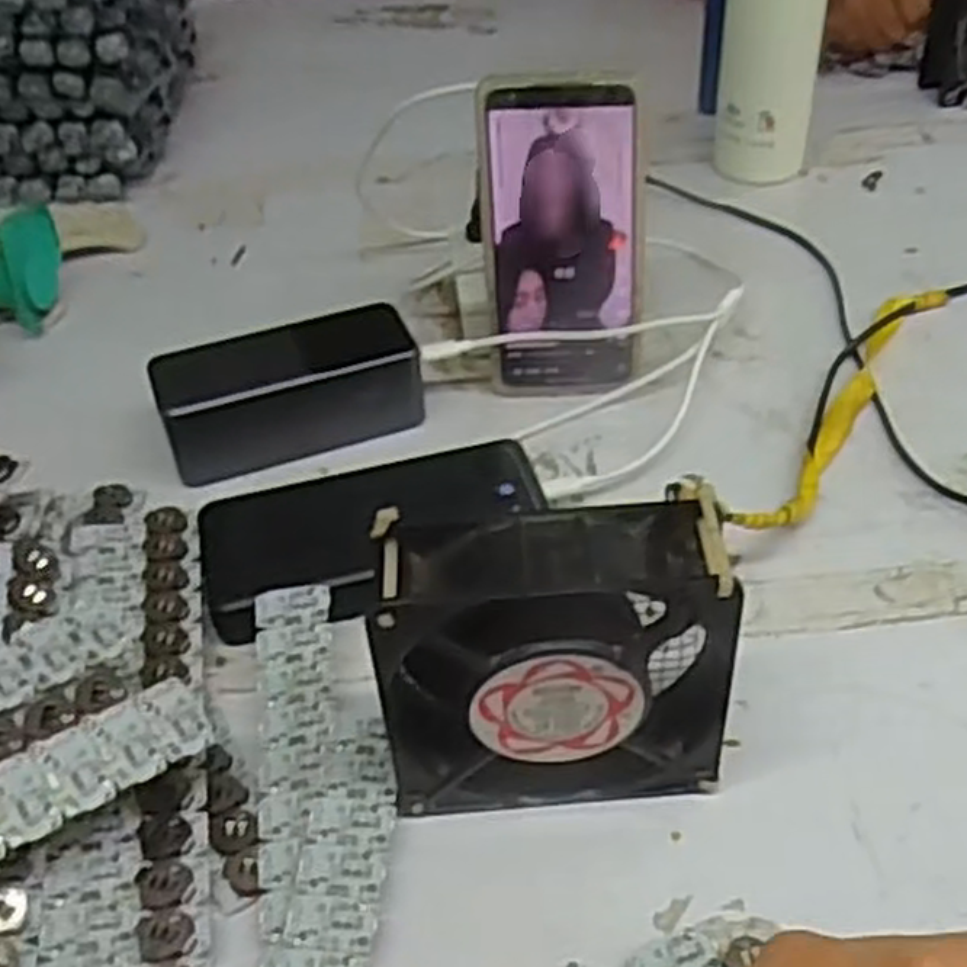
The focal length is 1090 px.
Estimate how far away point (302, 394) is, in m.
0.538
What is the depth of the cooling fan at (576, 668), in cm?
39.0
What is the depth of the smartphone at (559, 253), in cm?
56.0
